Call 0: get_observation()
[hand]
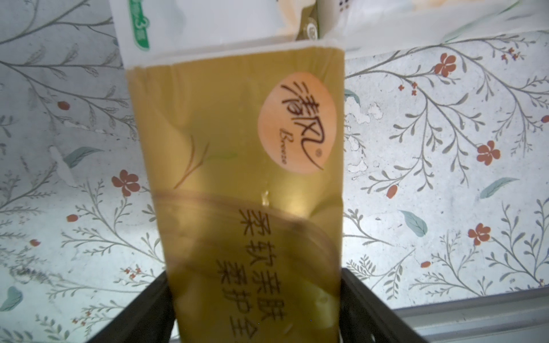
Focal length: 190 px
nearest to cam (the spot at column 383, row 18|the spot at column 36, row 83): The spot at column 383, row 18.
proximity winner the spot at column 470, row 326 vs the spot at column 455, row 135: The spot at column 455, row 135.
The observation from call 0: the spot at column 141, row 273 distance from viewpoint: 6 inches.
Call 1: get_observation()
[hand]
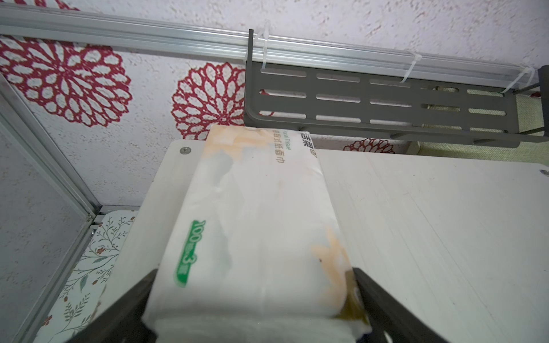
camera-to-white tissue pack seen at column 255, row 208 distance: 4 inches.
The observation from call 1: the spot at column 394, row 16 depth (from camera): 11 inches.
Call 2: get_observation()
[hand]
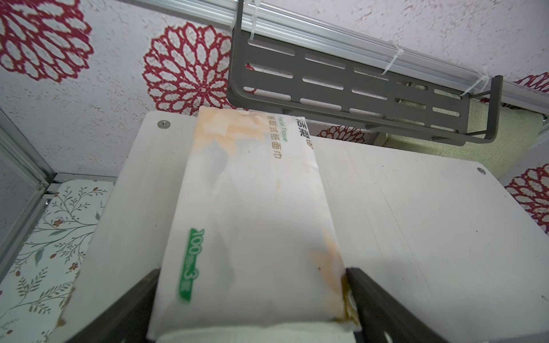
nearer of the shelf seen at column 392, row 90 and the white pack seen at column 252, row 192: The white pack.
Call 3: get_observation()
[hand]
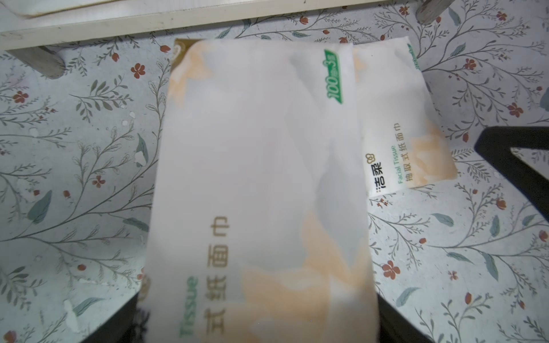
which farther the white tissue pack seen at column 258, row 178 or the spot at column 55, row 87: The spot at column 55, row 87.
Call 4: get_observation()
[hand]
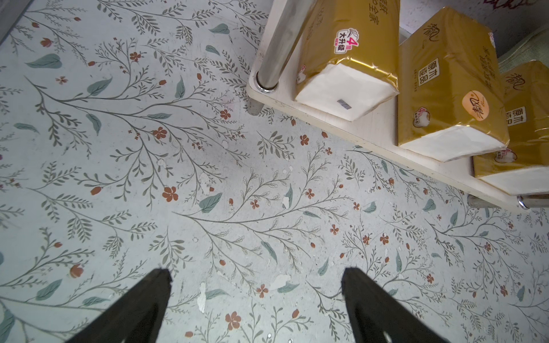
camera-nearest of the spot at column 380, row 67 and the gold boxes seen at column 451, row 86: The spot at column 380, row 67.
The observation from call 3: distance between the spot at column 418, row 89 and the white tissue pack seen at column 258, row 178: 7 inches.
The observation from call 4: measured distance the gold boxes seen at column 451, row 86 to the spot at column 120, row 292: 16 inches.
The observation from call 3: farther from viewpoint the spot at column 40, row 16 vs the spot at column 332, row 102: The spot at column 40, row 16.
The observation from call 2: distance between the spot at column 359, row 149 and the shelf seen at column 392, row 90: 6 inches.
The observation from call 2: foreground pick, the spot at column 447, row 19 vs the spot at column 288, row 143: The spot at column 288, row 143.
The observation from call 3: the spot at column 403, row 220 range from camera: 8 inches.
